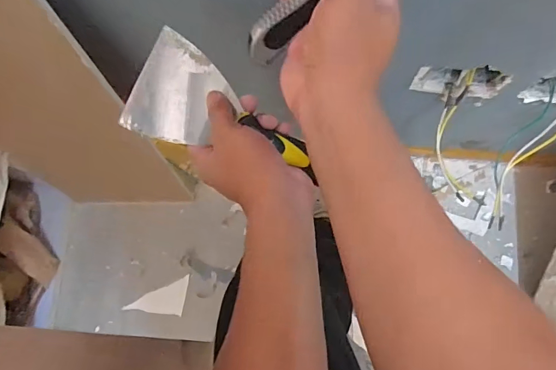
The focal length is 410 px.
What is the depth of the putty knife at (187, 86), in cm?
37.5
